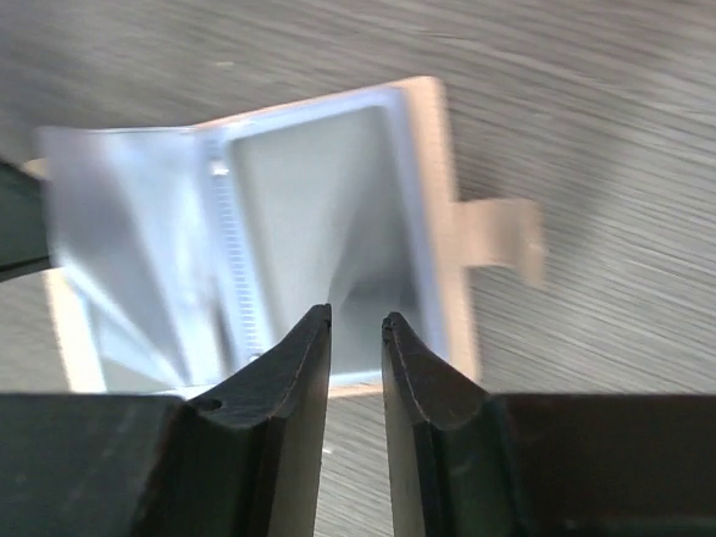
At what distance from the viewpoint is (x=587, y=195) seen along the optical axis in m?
0.148

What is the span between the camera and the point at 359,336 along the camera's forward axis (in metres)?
0.172

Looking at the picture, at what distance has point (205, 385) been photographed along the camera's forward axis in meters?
0.188

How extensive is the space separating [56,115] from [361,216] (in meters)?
0.122

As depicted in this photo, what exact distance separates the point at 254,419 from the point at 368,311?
4.09 inches

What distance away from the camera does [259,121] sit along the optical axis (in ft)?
0.536

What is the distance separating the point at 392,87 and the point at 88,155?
117mm

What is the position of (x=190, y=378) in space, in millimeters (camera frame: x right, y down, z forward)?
(-66, 44, 189)

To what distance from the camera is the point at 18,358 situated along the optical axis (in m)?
0.206

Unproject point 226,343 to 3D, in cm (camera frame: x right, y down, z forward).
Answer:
(-5.0, 2.9, 18.3)

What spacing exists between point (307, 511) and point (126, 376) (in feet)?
0.413

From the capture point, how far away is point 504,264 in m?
0.157

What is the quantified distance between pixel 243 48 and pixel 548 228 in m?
0.117

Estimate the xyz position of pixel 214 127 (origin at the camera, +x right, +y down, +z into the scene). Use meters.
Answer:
(-0.050, -0.049, 0.167)

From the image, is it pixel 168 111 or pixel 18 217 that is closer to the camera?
pixel 18 217

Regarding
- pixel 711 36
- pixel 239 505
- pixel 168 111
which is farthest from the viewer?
pixel 168 111

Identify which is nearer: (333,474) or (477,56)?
(477,56)

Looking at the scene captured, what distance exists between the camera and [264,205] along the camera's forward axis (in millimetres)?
169

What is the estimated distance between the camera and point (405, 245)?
0.162 m

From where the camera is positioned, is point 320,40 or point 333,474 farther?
point 333,474

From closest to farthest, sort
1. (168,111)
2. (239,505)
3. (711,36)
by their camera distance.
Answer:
1. (239,505)
2. (711,36)
3. (168,111)

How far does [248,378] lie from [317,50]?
0.113 meters

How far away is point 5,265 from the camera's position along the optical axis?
0.148m
